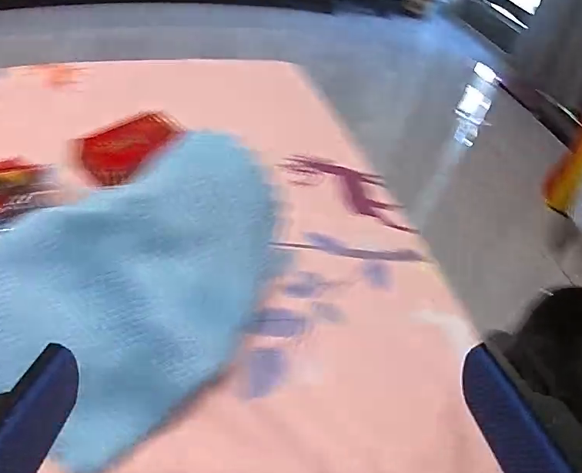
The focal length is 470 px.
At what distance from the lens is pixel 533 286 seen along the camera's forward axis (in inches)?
41.49

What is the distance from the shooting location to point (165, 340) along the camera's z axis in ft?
0.80

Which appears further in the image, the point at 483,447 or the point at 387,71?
the point at 387,71

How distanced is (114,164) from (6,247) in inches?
5.78

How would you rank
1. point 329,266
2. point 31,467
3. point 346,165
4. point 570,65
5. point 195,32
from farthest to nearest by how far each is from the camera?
point 570,65
point 195,32
point 346,165
point 329,266
point 31,467

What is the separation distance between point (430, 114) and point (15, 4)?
164.0cm

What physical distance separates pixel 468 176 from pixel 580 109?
43.32 inches

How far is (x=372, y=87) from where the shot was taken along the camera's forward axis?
1570 millimetres

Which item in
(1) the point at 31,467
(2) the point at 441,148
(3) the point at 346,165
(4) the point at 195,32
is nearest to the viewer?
(1) the point at 31,467

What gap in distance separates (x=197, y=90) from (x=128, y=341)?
0.35 m

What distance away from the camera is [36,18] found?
4.795 feet

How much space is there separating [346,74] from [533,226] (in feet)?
2.70

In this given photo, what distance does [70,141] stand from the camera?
402 millimetres

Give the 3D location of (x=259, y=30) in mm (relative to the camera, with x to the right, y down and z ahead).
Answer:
(-116, -796, 1714)

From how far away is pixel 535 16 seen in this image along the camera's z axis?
195.3cm

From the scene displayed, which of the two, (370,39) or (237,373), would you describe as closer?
(237,373)

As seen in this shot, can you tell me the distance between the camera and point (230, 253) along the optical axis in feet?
0.92

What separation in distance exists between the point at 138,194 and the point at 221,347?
9.9 centimetres

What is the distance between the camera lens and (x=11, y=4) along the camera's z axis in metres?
1.47

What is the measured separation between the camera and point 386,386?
1.018 ft

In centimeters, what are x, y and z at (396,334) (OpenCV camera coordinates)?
(7.9, 7.3, 34.2)

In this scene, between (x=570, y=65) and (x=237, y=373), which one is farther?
(x=570, y=65)

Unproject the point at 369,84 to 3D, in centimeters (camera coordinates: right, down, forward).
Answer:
(27.7, -52.9, 158.5)
